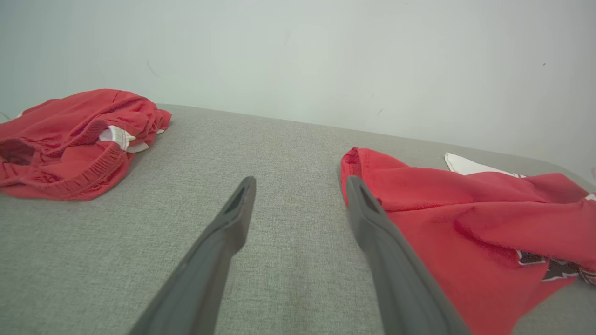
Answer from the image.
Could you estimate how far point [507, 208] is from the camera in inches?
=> 8.1
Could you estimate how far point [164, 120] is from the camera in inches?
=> 12.7
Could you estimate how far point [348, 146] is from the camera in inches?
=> 14.1
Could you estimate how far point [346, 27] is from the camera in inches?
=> 19.6
